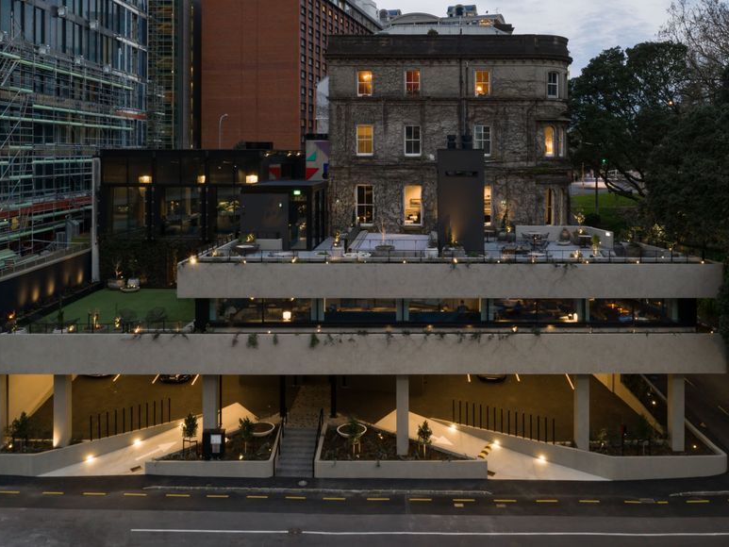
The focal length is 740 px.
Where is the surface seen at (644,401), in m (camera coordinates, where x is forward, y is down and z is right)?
(34.85, 6.09, 13.35)

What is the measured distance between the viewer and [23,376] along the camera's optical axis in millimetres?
34290

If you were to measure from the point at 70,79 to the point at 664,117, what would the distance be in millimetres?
47137

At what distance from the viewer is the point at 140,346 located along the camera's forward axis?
30.6 meters

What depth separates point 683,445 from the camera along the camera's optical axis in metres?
31.2

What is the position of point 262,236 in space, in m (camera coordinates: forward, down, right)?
(37.02, -1.87, -5.11)

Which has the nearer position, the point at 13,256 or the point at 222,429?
the point at 222,429

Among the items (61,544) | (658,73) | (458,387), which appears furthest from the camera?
(658,73)

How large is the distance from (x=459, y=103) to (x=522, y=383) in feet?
59.6

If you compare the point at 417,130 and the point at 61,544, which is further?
the point at 417,130

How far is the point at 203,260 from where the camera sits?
31.5 m

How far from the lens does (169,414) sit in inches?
1382

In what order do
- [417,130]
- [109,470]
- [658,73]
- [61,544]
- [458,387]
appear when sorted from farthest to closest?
[658,73] > [417,130] > [458,387] > [109,470] > [61,544]

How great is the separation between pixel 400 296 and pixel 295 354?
5.05 meters

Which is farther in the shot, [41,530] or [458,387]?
[458,387]

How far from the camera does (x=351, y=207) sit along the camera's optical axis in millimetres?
46176

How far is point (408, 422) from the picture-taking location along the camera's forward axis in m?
32.8

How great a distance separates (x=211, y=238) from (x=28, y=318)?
1679 centimetres

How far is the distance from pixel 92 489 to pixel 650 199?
27.8 m

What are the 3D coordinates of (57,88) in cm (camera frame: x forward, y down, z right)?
(5991, -1499, -2479)

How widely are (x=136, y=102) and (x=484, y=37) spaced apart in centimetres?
4281

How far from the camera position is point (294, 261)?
31.4m

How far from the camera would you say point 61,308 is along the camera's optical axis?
1457 inches
